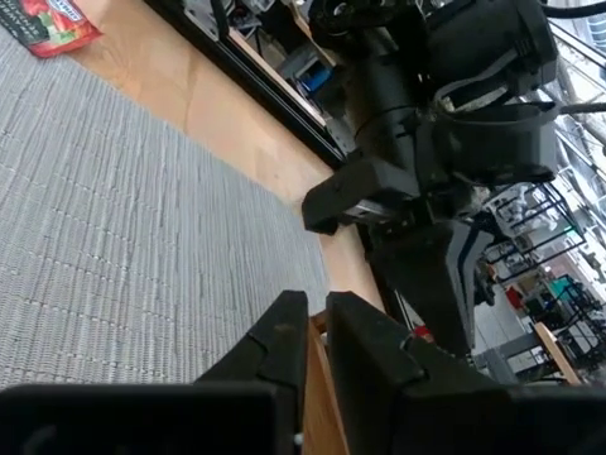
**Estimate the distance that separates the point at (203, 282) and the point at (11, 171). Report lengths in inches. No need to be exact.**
5 inches

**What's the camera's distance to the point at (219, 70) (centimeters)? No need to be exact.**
50 centimeters

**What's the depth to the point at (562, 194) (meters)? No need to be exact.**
4.09 meters

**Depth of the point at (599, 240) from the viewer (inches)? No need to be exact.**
153 inches

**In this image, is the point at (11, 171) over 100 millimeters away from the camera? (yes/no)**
yes

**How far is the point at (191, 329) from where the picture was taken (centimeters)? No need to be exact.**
23 centimeters

